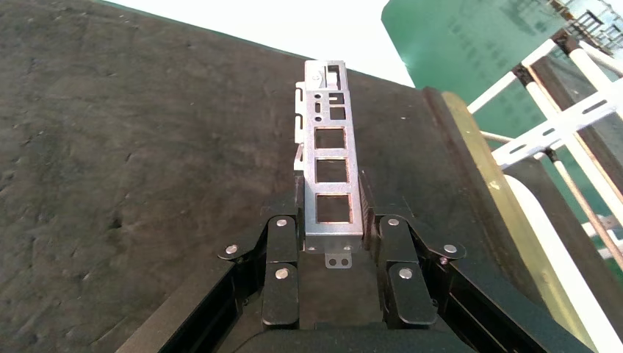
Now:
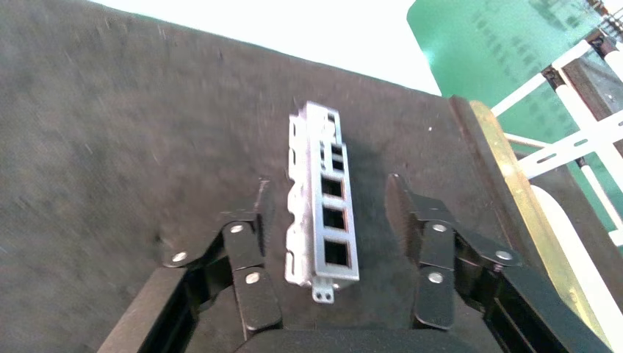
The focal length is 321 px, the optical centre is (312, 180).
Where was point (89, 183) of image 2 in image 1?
[41, 167]
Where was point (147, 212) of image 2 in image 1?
[106, 196]
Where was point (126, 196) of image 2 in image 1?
[83, 181]
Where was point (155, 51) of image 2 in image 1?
[116, 36]
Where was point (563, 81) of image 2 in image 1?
[532, 79]
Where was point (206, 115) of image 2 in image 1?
[171, 101]
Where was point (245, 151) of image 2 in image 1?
[212, 136]
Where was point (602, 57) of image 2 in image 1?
[567, 55]
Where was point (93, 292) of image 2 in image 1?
[44, 279]
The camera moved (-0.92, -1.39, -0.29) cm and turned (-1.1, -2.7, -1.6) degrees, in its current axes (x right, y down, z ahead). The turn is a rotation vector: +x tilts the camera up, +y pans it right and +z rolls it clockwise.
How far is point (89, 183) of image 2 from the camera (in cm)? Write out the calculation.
In image 1: (41, 167)
Lens distortion: small
With the camera's turn undone = (41, 167) rotated by (1.1, 2.7, 1.6) degrees = (66, 154)
Shift in y = 154 - 183 = -29 px
Pixels from centre = 154 - 180 = -26 px
Depth = (focal length · move down - pixels from centre · move ahead) / shift = (321 · (-1.39) - (-26) · (-0.29)) / (-29) = (-446.19 - 7.54) / (-29) = -453.73 / (-29) = 15.6 cm
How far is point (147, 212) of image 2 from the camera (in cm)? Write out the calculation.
In image 1: (106, 196)
Lens distortion: small
With the camera's turn undone = (106, 196) rotated by (1.1, 2.7, 1.6) degrees = (127, 184)
Shift in y = 184 - 212 = -28 px
Pixels from centre = 184 - 180 = 4 px
Depth = (focal length · move down - pixels from centre · move ahead) / shift = (321 · (-1.39) - 4 · (-0.29)) / (-28) = (-446.19 - (-1.16)) / (-28) = -445.03 / (-28) = 15.9 cm
